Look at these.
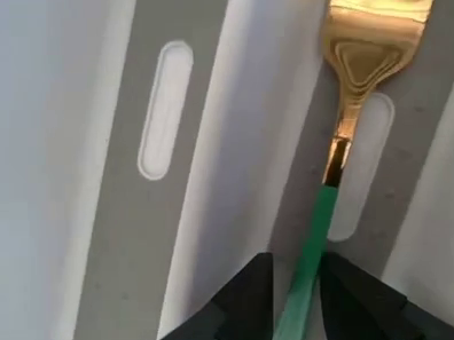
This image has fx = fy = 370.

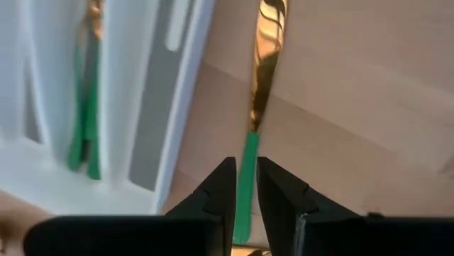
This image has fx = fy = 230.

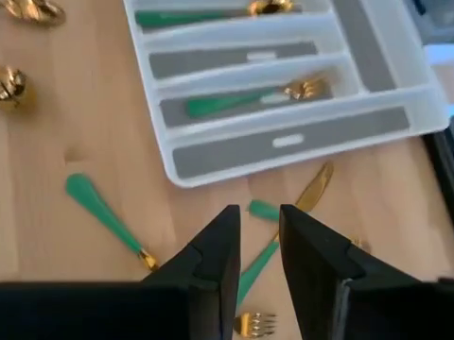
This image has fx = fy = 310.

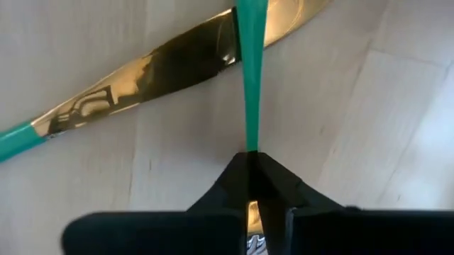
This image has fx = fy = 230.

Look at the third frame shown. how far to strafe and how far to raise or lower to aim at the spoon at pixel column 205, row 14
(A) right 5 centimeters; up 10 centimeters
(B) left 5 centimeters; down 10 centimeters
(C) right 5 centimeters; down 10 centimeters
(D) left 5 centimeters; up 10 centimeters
D

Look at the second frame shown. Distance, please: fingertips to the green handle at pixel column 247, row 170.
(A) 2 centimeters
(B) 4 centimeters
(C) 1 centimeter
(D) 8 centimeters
D

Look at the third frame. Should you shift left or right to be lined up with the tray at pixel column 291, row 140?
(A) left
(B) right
B

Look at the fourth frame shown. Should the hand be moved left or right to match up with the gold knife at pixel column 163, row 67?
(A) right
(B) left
B

